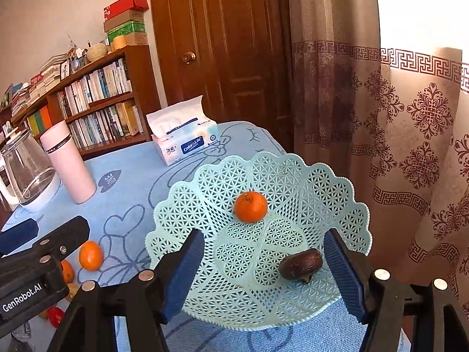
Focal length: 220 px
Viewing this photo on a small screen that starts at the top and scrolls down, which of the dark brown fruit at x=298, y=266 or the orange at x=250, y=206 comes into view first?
the orange

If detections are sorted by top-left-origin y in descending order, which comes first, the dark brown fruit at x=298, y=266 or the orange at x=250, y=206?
the dark brown fruit

